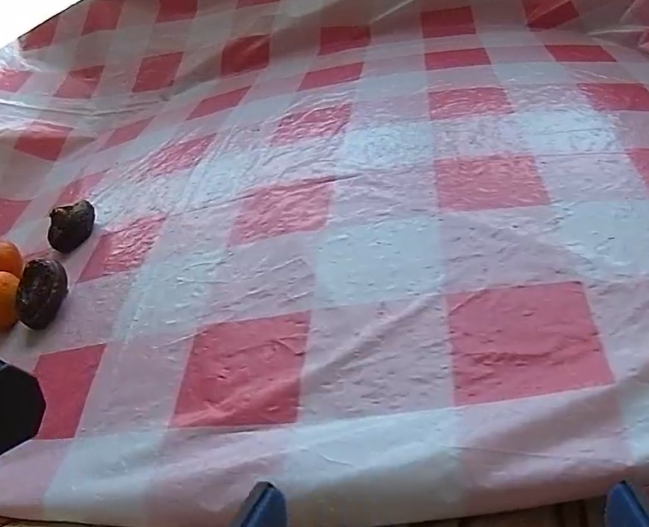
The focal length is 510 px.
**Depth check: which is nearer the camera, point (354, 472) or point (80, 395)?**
Point (354, 472)

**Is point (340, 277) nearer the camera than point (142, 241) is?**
Yes

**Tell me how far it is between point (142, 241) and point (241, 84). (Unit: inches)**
10.4 in

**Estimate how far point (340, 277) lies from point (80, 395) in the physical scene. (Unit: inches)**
5.5 in

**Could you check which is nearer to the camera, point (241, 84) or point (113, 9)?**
Point (241, 84)

